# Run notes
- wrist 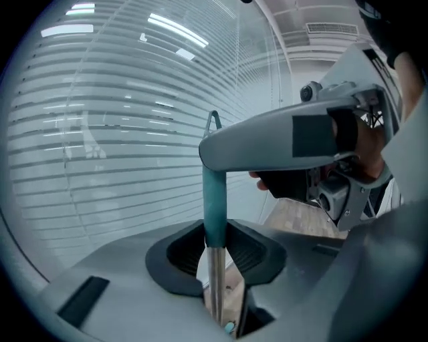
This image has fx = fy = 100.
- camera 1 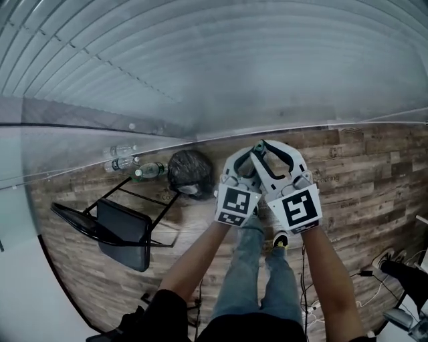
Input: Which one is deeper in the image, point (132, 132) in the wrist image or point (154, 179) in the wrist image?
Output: point (154, 179) in the wrist image
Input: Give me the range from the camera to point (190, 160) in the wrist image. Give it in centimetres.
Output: 21.6 cm
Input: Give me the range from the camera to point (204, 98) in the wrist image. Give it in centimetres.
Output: 20.5 cm
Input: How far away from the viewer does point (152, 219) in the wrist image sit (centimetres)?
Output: 17.3 cm
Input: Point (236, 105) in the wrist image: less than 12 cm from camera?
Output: nope
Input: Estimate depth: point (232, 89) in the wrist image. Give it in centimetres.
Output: 25.8 cm
